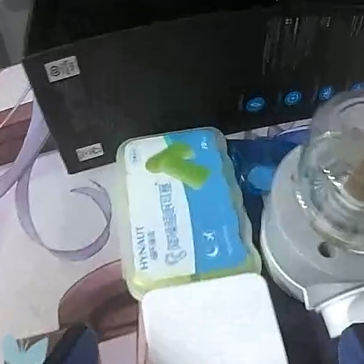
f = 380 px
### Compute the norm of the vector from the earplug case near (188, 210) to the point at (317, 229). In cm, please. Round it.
6

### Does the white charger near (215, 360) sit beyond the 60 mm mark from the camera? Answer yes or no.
Yes.

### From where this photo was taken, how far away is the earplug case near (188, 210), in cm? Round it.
15

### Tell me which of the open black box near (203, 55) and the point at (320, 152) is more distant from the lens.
open black box near (203, 55)

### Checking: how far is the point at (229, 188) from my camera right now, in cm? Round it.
16

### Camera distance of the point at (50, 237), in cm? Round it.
17

